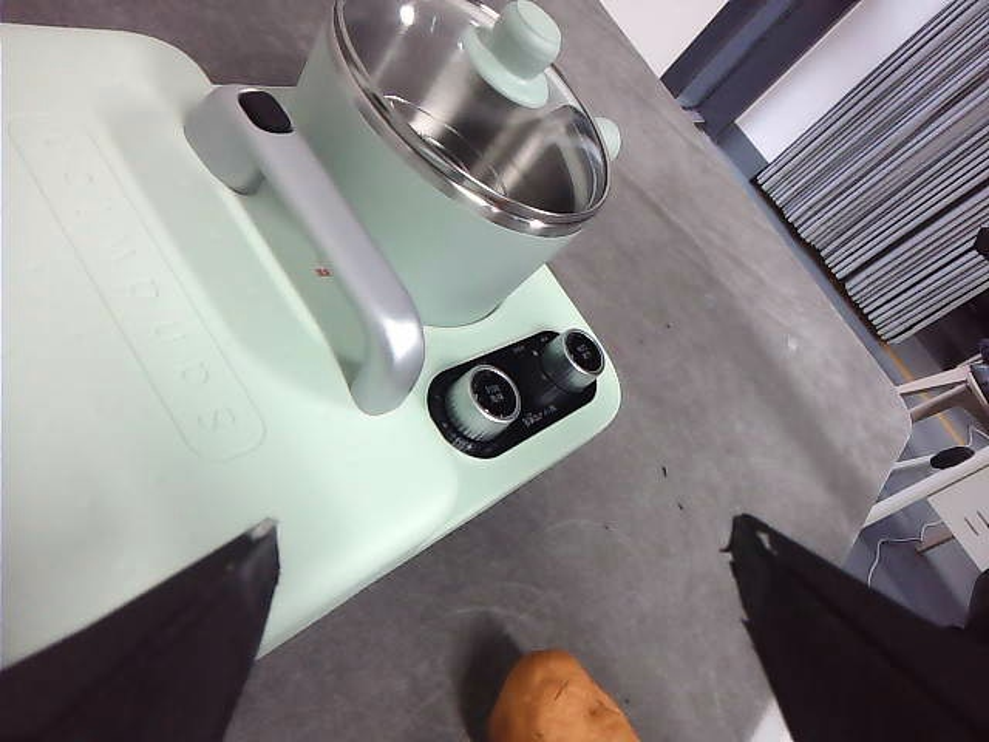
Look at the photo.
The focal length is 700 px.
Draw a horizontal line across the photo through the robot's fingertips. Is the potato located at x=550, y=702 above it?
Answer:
no
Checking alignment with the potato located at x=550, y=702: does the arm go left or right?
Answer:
right
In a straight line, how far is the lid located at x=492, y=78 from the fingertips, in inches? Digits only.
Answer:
9.8
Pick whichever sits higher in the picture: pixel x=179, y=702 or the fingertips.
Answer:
the fingertips
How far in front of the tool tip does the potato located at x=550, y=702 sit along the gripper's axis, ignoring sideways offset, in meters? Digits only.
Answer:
0.127
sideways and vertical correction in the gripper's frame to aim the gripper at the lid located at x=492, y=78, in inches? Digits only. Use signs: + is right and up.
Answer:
[-0.3, 3.3]
